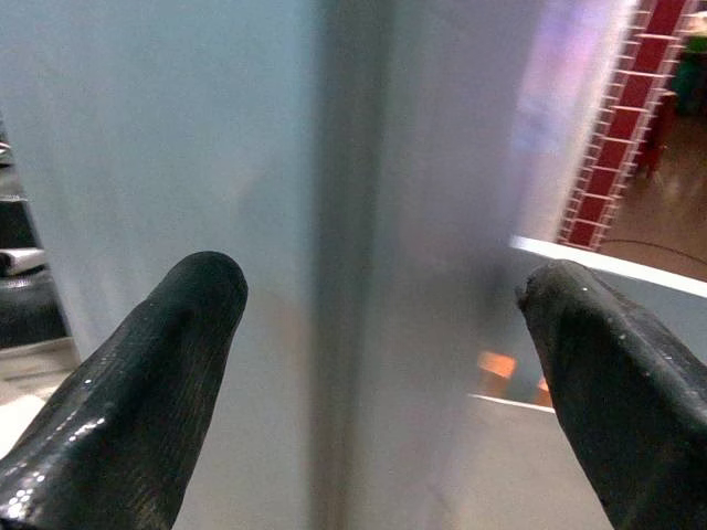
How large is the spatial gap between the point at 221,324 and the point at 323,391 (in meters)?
0.045

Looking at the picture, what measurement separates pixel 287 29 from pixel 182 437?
7.2 centimetres

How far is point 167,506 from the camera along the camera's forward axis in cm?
6.8

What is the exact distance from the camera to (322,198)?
0.095 meters

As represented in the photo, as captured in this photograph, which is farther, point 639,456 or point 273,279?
point 273,279

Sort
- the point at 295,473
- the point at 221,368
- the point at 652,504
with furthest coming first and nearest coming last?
the point at 295,473, the point at 221,368, the point at 652,504

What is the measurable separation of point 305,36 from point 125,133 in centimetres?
5.3

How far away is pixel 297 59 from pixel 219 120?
0.024 m

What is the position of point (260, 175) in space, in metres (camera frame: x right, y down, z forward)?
(-0.020, -0.019, 0.096)

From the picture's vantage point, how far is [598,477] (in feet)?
0.237

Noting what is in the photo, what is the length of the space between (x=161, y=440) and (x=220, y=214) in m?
0.056

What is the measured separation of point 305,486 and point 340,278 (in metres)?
0.074

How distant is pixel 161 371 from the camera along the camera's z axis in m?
0.064

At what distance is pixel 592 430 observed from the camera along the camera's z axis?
0.076 m

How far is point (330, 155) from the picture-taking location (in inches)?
3.53

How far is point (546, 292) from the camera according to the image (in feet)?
0.293

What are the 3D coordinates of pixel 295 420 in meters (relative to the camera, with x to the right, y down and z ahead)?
(-0.016, 0.045, 0.127)

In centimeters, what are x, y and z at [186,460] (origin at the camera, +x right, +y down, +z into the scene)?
(-2.7, 3.3, 7.2)

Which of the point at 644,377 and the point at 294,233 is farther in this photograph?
the point at 294,233

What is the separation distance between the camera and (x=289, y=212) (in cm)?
9.7

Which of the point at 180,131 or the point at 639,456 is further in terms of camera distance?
the point at 180,131

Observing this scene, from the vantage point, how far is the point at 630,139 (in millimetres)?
740

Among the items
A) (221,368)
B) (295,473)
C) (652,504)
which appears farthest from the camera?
(295,473)
